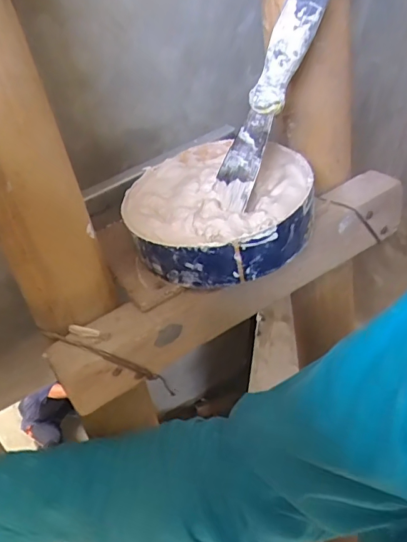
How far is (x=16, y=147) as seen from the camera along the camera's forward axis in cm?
26.1

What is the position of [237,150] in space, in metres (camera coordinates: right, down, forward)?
(0.026, -0.094, 0.364)

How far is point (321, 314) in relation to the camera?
1.631 ft

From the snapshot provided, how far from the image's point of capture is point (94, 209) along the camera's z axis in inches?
16.27

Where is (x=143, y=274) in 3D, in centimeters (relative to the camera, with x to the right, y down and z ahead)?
(-4.5, 0.2, 35.4)

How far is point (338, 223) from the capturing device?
389 millimetres

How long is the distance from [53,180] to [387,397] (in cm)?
22.5

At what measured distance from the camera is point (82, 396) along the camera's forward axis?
1.018ft

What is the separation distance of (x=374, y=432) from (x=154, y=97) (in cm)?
33.3

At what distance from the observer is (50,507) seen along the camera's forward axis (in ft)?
1.14

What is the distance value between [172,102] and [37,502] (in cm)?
35.6

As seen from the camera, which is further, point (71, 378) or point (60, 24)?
point (60, 24)

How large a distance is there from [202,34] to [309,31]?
4.89 inches

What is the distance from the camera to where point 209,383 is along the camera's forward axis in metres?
0.62

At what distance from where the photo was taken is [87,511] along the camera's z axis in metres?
0.35

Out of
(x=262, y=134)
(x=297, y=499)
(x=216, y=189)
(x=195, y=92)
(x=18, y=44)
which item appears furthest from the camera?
(x=195, y=92)

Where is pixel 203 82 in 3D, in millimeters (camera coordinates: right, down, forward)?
(0, -181, 446)

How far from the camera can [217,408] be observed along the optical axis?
0.64 meters

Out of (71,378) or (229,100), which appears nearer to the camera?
(71,378)

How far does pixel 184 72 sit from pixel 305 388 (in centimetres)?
29.7

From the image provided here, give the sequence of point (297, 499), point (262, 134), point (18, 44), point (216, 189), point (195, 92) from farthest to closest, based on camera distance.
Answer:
1. point (195, 92)
2. point (216, 189)
3. point (262, 134)
4. point (297, 499)
5. point (18, 44)

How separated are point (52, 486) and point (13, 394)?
223 millimetres
